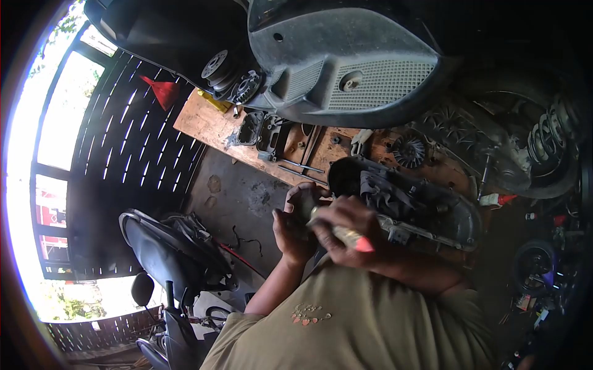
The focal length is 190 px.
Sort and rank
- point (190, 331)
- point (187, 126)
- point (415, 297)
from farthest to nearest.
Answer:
point (187, 126), point (190, 331), point (415, 297)

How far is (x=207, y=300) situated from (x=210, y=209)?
3.065 ft

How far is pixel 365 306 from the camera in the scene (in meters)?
0.205

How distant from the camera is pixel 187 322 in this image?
47.6cm

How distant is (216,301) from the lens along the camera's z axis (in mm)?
1433

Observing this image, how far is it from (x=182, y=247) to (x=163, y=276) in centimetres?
22.9

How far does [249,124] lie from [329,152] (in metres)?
0.338

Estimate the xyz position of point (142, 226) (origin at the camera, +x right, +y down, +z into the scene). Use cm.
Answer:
(-102.8, 25.9, 89.5)

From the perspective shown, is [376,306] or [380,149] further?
[380,149]

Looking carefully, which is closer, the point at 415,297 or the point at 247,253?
the point at 415,297

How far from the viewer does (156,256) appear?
2.724 feet

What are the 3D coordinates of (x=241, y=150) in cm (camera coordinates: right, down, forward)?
(-23.8, -14.2, 72.9)

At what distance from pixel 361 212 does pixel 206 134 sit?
0.841 metres

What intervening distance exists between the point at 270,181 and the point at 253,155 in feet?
2.612

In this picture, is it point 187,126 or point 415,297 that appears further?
point 187,126

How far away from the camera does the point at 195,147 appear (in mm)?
1695

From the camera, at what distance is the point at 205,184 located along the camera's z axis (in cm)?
171.8

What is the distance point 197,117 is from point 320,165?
0.746 metres

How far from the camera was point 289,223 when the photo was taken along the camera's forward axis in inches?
11.41

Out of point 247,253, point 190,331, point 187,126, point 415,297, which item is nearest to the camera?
point 415,297

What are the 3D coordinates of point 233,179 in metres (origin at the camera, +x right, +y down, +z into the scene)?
(-0.601, -0.064, 1.621)

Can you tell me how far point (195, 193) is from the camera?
1.760 m

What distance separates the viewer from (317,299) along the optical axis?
0.240 metres
